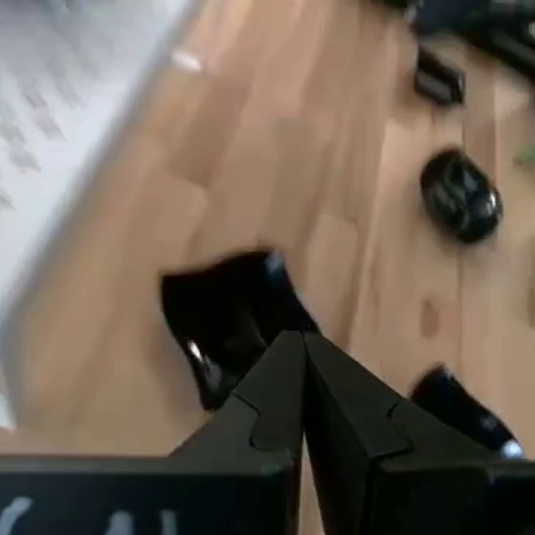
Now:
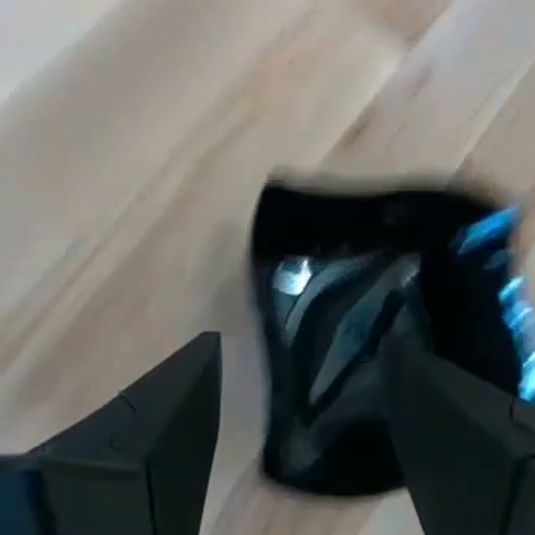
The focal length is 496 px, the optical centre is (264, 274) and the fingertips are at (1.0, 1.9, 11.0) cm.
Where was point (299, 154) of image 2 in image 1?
[167, 259]
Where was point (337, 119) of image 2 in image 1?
[182, 236]
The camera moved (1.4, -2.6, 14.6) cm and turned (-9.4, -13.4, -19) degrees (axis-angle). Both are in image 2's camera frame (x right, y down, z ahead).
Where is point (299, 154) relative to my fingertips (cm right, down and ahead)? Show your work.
In image 1: (167, 259)
Lens distortion: small, but the parallax is too slight for a reliable depth
Depth by eye ≈ 17.9 cm
Right of the camera = (x − centre x) × depth / focal length = (299 − 264) × 17.9 / 496 = 1.3 cm
Down from the camera = (y − centre y) × depth / focal length = (154 − 274) × 17.9 / 496 = -4.3 cm
Offset = (right, down, depth) − fingertips = (1.3, -4.3, 17.9) − (1.0, 1.9, 11.0) = (0.3, -6.2, 6.9) cm
Would closing now pinch that exact spot? no
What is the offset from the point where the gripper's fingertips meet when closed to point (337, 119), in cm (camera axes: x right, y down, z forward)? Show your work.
In image 1: (182, 236)
Lens distortion: small
Corrected for the turn = (182, 236) rotated by (9.4, 13.4, 19) degrees = (327, 148)
Shift in y = 148 − 119 = 29 px
Pixels from centre = 148 − 274 = -126 px
Depth = (focal length × move down − pixels from centre × move ahead) / shift = (496 × (-2.6) − (-126) × 14.6) / 29 = (-1289.6 − (-1839.6)) / 29 = 550 / 29 = 19.0 cm
Right of the camera = (x − centre x) × depth / focal length = (337 − 264) × 19.0 / 496 = 2.8 cm
Down from the camera = (y − centre y) × depth / focal length = (119 − 274) × 19.0 / 496 = -5.9 cm
Offset = (right, down, depth) − fingertips = (2.8, -5.9, 19.0) − (1.0, 1.9, 11.0) = (1.8, -7.8, 8.0) cm
Would closing now pinch that exact spot? no
